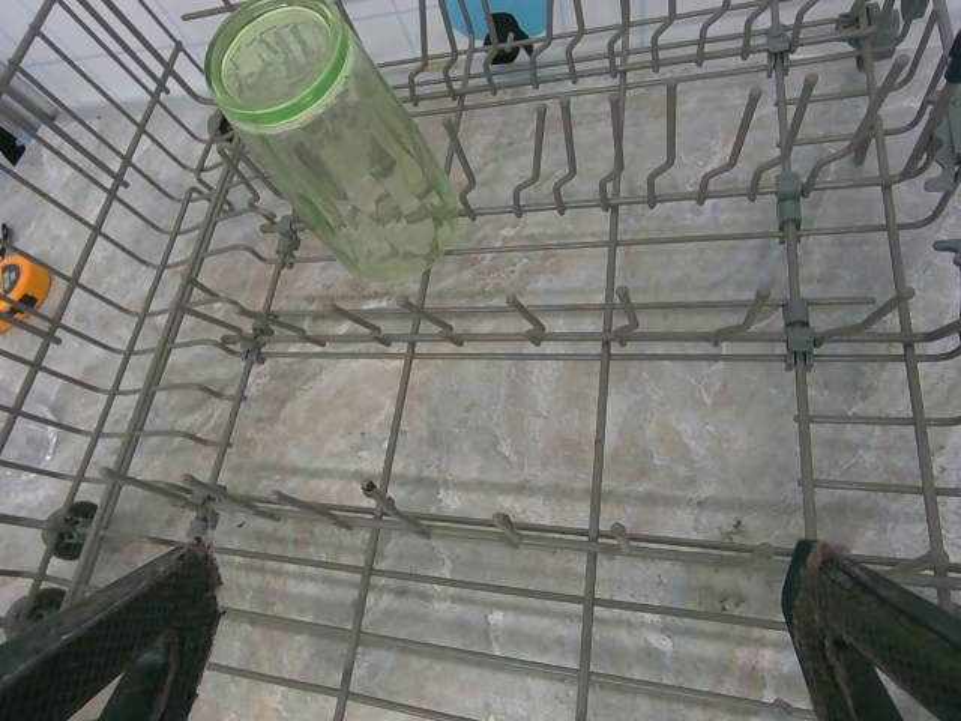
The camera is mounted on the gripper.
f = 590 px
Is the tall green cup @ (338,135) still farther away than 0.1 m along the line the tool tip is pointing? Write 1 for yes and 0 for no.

1

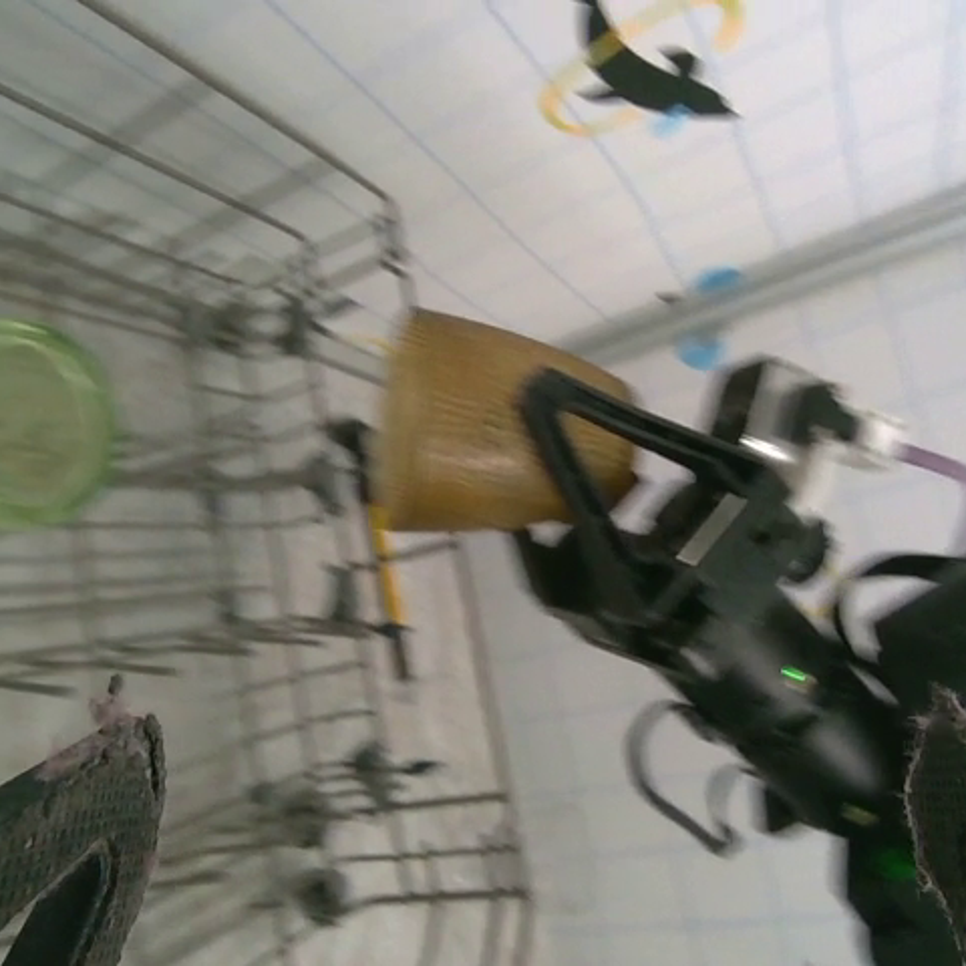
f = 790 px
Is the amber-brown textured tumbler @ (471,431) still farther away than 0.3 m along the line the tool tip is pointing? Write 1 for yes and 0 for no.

0

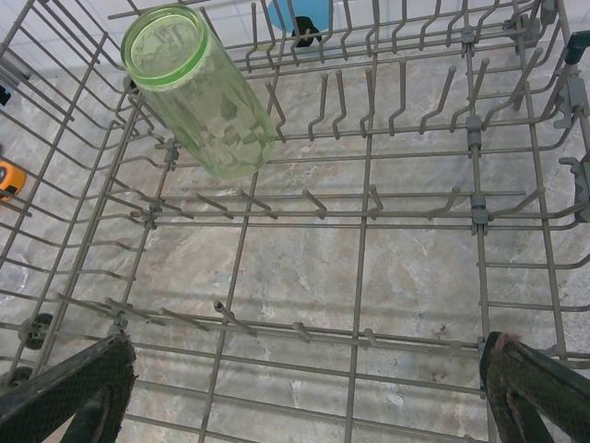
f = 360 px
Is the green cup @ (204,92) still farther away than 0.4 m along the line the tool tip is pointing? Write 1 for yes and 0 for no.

0

